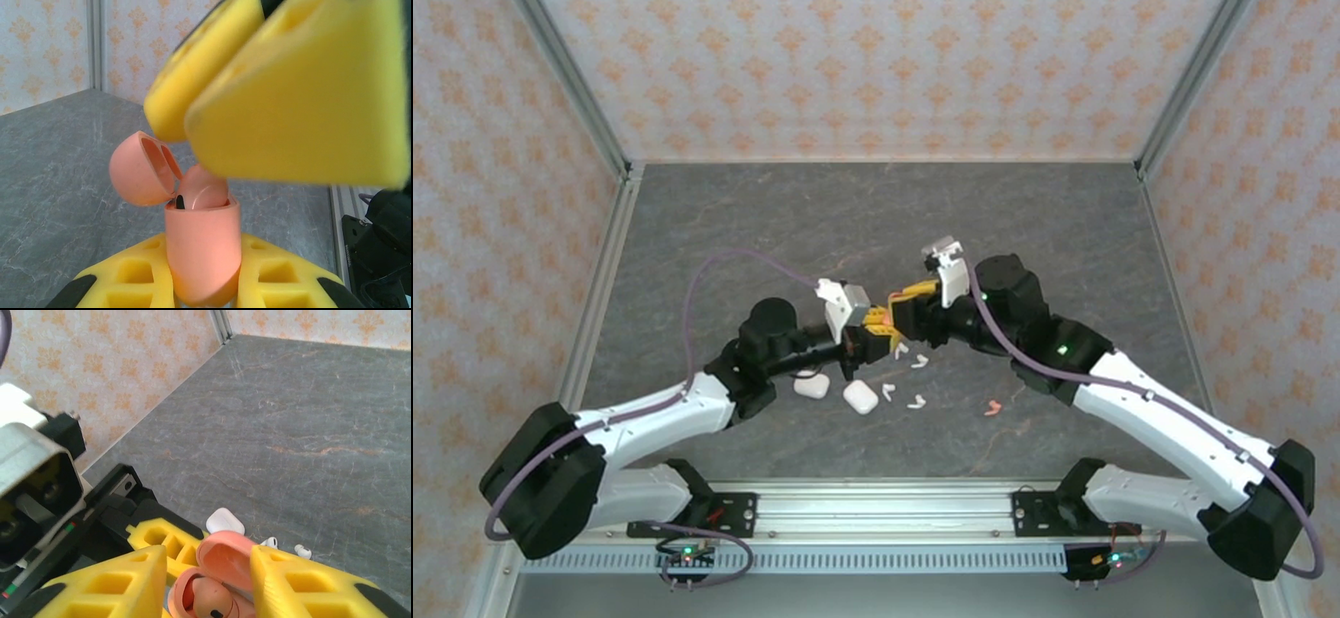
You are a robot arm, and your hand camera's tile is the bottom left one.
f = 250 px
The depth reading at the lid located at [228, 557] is 105 millimetres.
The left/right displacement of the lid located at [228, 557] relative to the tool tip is 8 millimetres to the right.
